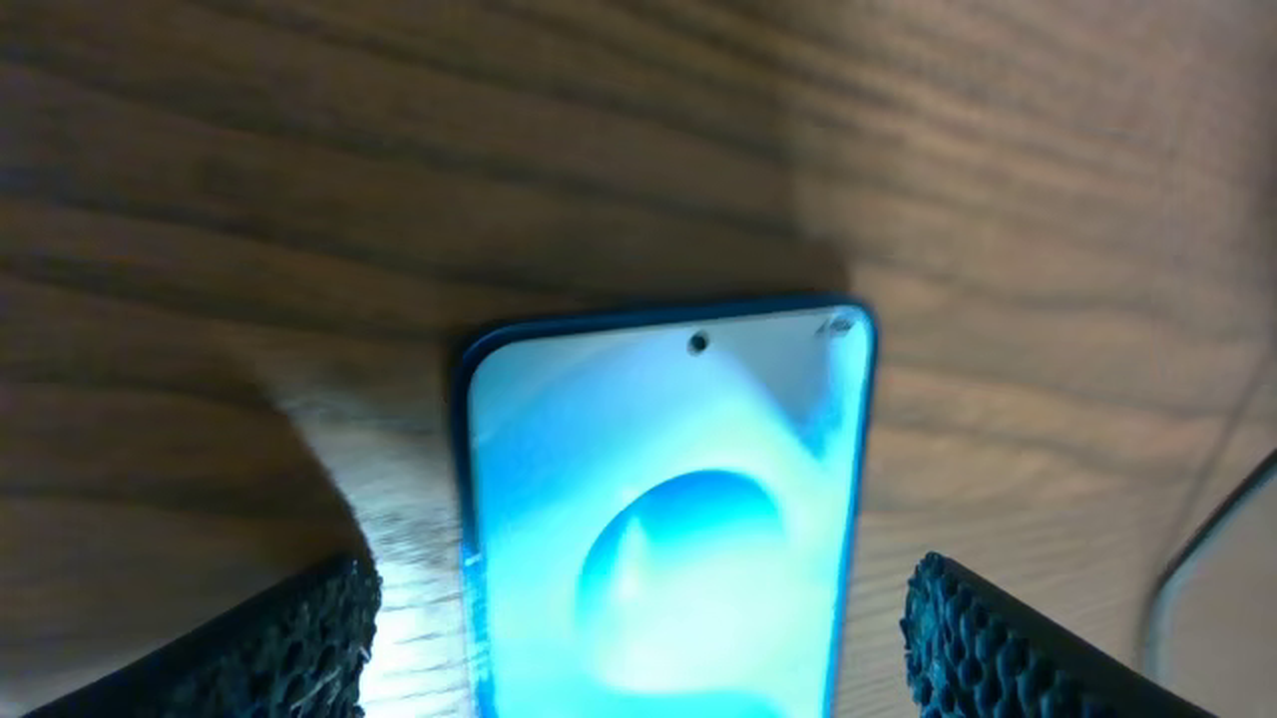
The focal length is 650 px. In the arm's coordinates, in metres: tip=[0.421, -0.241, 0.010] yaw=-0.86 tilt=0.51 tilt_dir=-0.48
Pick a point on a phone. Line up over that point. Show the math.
Phone: pixel (659, 425)
Spot straight below the gripper: (602, 547)
Gap right in the picture ≈ 0.010 m
Gap up in the picture ≈ 0.019 m
Picture right, in the arm's axes = (cos(yaw), sin(yaw)) = (cos(-0.86), sin(-0.86)) = (0.652, -0.758)
Picture up, in the arm's axes = (-sin(yaw), cos(yaw)) = (0.758, 0.652)
Move = gap right * picture right + gap up * picture up = 0.010 * (0.652, -0.758) + 0.019 * (0.758, 0.652) = (0.021, 0.005) m
Goal = tip + move = (0.421, -0.241) + (0.021, 0.005) = (0.442, -0.236) m
Length of the move = sqrt(0.021^2 + 0.005^2) = 0.022 m
Already lined up (within 0.02 m)? 0.022 >= 0.02, so no
